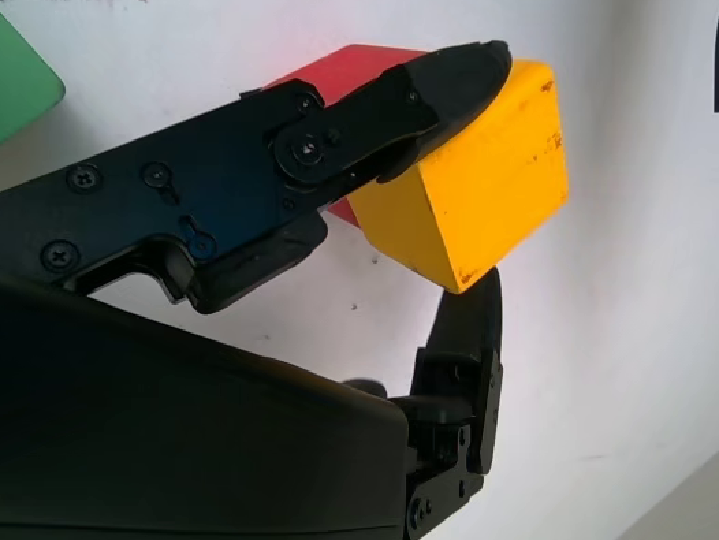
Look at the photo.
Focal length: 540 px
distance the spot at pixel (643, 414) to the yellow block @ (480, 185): 22.5 inches
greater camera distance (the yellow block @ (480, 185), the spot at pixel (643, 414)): The spot at pixel (643, 414)
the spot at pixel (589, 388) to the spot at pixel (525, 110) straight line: 16.1 inches
